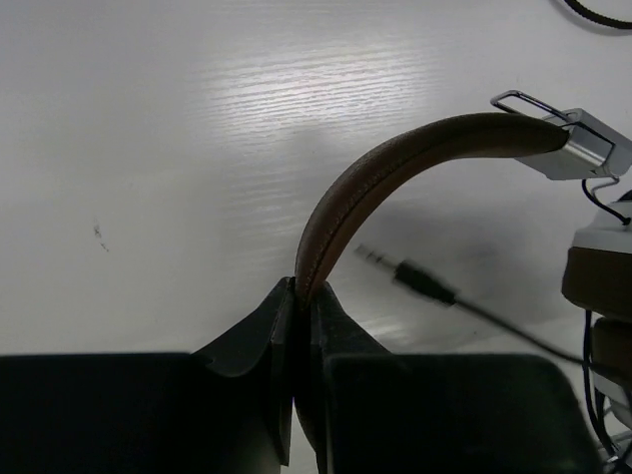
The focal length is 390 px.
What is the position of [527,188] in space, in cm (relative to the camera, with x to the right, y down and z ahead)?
(12.9, -2.9, 23.7)

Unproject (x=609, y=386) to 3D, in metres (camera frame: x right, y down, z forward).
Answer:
(0.123, 0.063, 0.160)

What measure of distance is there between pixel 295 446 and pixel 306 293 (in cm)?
13.4

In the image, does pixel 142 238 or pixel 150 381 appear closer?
pixel 150 381

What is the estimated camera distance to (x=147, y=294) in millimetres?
194

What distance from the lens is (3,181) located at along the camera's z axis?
0.588 feet

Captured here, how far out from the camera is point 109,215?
189 millimetres

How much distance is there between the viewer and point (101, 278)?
18.9 centimetres

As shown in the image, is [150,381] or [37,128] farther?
[37,128]

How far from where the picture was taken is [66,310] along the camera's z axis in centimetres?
18.6

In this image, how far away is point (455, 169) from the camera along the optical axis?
227mm

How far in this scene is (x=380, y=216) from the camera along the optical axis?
218 millimetres

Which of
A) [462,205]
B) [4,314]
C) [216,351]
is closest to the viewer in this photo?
[216,351]

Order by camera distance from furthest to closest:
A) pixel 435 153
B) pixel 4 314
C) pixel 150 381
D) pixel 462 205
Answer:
pixel 462 205
pixel 4 314
pixel 435 153
pixel 150 381

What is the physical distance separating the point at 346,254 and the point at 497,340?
0.111 meters

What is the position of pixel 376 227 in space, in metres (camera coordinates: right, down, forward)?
(0.033, -0.005, 0.218)

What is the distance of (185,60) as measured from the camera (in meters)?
0.194

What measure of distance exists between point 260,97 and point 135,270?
107mm

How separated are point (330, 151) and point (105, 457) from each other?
194mm

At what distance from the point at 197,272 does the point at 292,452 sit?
11.2cm

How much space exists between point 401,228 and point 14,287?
19.4 centimetres

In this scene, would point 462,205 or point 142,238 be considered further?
point 462,205

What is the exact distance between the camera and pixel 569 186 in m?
0.243
